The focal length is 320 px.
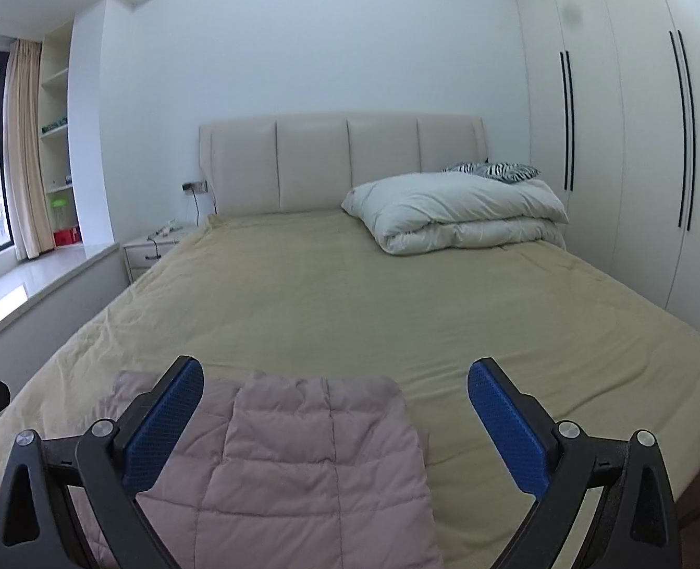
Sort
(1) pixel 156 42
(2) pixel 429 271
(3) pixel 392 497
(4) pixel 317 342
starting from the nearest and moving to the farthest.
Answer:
1. (3) pixel 392 497
2. (4) pixel 317 342
3. (2) pixel 429 271
4. (1) pixel 156 42

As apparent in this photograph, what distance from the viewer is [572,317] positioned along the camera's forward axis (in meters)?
0.616

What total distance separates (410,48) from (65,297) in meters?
2.437

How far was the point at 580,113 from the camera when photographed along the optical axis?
59.21 inches

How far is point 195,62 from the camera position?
61.32 inches

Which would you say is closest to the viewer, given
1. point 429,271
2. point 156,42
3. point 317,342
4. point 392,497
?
point 392,497

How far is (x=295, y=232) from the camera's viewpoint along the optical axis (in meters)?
1.375

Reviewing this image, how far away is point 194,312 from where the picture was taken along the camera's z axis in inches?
28.44

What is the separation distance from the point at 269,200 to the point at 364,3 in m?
1.441

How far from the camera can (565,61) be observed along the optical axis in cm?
143.3

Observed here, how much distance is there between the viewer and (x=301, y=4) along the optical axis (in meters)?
1.445

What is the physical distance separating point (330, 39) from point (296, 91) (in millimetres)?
409

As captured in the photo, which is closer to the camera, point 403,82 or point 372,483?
point 372,483

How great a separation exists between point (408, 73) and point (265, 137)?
38.42 inches

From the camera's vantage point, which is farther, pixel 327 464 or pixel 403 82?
pixel 403 82

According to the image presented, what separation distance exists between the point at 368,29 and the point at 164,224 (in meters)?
1.860

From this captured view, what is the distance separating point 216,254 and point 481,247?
958 millimetres

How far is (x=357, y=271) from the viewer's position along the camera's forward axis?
94.2cm

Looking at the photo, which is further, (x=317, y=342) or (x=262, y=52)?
(x=262, y=52)

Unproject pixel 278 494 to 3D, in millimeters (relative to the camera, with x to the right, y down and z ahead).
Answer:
(-74, 228, 290)

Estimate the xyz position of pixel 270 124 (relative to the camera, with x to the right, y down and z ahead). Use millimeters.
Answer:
(-459, -938, 1687)

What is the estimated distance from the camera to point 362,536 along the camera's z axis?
243mm

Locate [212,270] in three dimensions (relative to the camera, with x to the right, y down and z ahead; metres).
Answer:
(-0.445, -0.041, 0.978)
